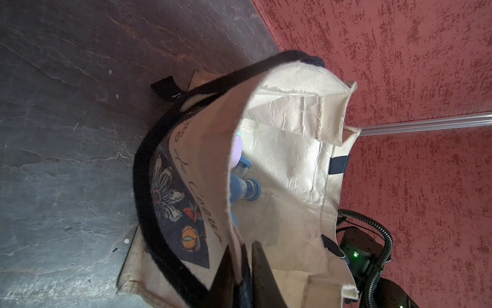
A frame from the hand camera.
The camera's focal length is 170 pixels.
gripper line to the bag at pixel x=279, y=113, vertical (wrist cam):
0.029 m up
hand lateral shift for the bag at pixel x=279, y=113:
0.046 m to the right
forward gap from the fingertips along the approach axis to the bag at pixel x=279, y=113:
0.157 m
